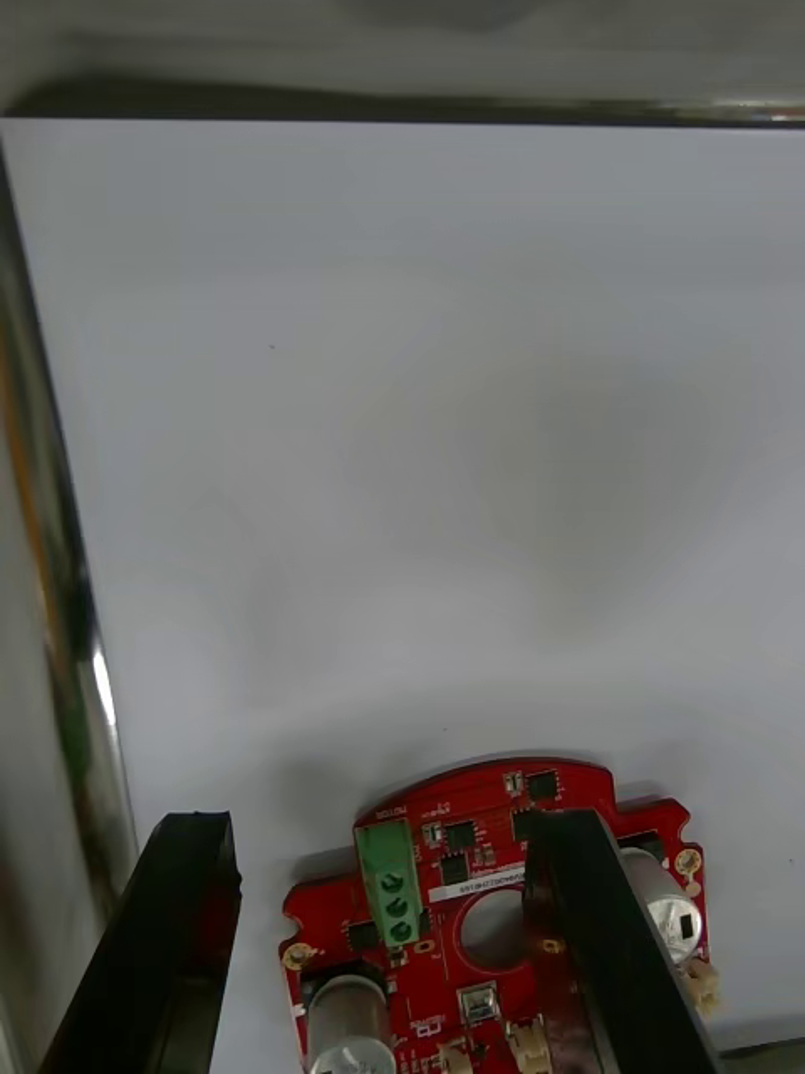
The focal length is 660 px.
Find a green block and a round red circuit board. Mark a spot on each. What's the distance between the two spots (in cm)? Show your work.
Green block: at (389, 876), depth ≈ 12.0 cm
Round red circuit board: at (488, 873), depth ≈ 13.3 cm
Gap across the image ≈ 2.1 cm
Depth gap = 13.3 - 12.0 = 1.3 cm
Total distance = √(gap across the image² + depth gap²) = √(2.1² + 1.3²) = 2.5 cm
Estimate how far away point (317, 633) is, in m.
0.12
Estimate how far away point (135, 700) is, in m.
0.12
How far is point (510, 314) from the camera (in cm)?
10.6
